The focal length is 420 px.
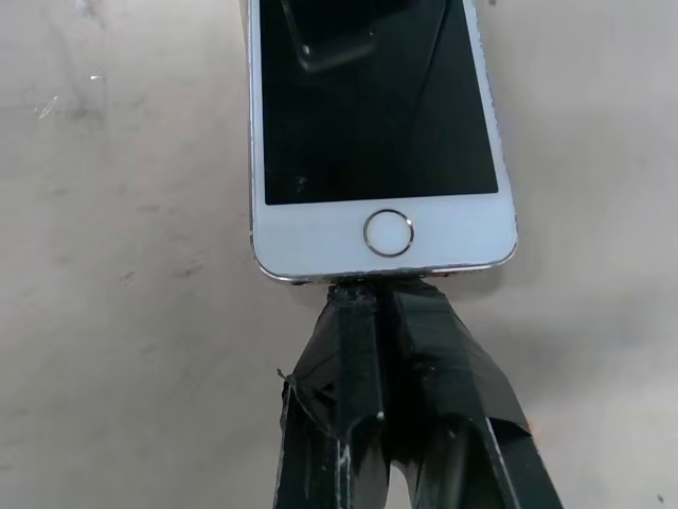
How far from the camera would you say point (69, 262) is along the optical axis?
10.2cm

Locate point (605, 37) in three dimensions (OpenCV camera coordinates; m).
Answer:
(0.077, -0.062, 0.118)

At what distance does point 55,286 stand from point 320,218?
0.068 metres

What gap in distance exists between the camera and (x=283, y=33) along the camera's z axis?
0.099m

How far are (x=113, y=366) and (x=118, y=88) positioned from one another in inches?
2.82

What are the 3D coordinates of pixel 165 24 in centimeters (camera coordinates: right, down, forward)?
(-4.6, -6.3, 11.3)

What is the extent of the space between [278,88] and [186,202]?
3.6 cm

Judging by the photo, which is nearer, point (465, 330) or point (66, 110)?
point (465, 330)

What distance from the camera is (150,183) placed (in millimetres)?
106

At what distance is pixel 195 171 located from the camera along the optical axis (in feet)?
0.347

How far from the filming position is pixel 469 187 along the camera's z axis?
93 millimetres

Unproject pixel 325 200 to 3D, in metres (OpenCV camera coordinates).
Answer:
(-0.002, -0.011, 0.090)

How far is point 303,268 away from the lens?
87 millimetres

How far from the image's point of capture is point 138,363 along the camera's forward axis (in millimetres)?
98

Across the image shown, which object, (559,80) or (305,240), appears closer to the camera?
(305,240)

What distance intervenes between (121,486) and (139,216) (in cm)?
6.2

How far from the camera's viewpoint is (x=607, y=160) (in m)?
0.112

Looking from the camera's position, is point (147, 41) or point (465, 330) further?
point (147, 41)

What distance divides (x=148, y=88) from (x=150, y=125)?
11 millimetres

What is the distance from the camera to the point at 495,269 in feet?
0.347

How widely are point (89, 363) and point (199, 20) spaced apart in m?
0.093
